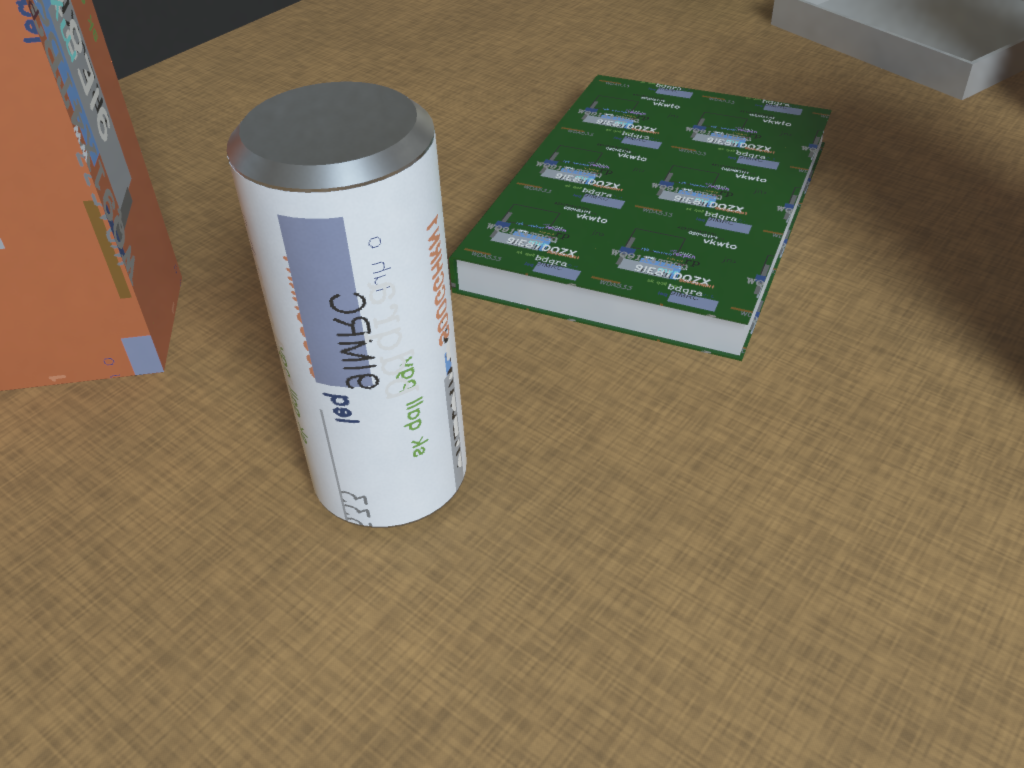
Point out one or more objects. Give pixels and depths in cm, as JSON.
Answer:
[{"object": "can", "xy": [357, 293], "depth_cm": 24.9}]

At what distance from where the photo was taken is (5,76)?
294 millimetres

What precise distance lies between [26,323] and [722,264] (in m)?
0.27

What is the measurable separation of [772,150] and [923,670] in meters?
0.26

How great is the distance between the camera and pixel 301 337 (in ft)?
0.86

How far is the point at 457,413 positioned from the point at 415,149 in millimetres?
96

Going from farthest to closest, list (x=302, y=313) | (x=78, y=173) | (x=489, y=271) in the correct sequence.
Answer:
(x=489, y=271)
(x=78, y=173)
(x=302, y=313)

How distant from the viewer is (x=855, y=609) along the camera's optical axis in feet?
0.95

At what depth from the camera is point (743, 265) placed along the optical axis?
38.7 centimetres

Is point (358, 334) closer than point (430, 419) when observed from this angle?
Yes

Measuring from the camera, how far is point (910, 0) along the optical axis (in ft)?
2.04

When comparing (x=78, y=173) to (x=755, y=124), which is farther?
(x=755, y=124)

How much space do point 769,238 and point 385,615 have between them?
224 mm

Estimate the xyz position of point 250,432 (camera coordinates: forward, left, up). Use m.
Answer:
(0.353, 0.096, -0.018)

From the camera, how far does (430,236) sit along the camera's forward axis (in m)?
0.25

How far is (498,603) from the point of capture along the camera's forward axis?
0.29 m

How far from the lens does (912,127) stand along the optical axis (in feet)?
1.66

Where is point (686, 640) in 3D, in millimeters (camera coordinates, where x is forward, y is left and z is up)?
(282, -51, -75)
